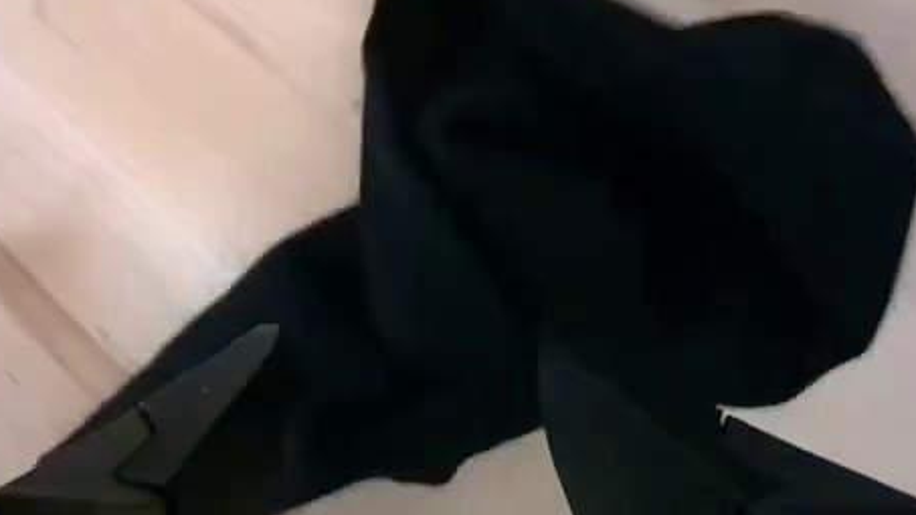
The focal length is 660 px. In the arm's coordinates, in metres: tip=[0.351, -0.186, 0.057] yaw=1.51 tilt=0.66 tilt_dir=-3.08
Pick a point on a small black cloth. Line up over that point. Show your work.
Small black cloth: at (603, 229)
Where the gripper would land: (426, 391)
Error right in the image ~ 0.041 m
Error up in the image ~ 0.037 m
Image right, in the arm's axes = (cos(yaw), sin(yaw)) = (cos(1.51), sin(1.51)) = (0.061, 0.998)
Image up, in the arm's axes = (-sin(yaw), cos(yaw)) = (-0.998, 0.061)
Move = error right * image right + error up * image up = 0.041 * (0.061, 0.998) + 0.037 * (-0.998, 0.061) = (-0.034, 0.043) m
New position = tip + move = (0.351, -0.186) + (-0.034, 0.043) = (0.317, -0.143) m
Length of the move = sqrt((-0.034)**2 + 0.043**2) = 0.055 m
Lined up before moving (within 0.02 m)? 0.055 >= 0.02, so no
